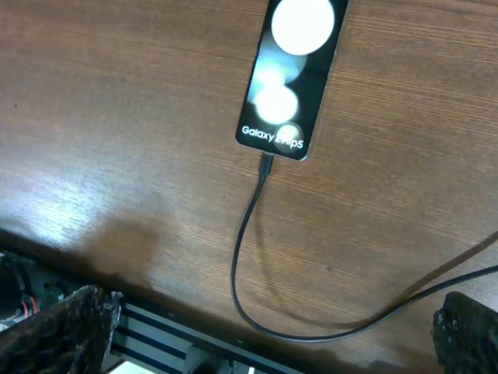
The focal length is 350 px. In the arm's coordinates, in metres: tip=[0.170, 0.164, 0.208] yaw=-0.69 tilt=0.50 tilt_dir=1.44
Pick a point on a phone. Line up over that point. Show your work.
Phone: pixel (307, 10)
Where the gripper would land: (347, 217)
Gap right in the image ≈ -0.034 m
Gap up in the image ≈ 0.179 m
Image right, in the arm's axes = (cos(yaw), sin(yaw)) = (cos(-0.69), sin(-0.69)) = (0.771, -0.637)
Image up, in the arm's axes = (-sin(yaw), cos(yaw)) = (0.637, 0.771)
Move = gap right × image right + gap up × image up = -0.034 × (0.771, -0.637) + 0.179 × (0.637, 0.771) = (0.088, 0.160) m
Goal = tip + move = (0.170, 0.164) + (0.088, 0.160) = (0.258, 0.324) m
Length of the move = √(0.088² + 0.160²) = 0.183 m
Lined up already (within 0.02 m)? 0.183 ≥ 0.02, so no
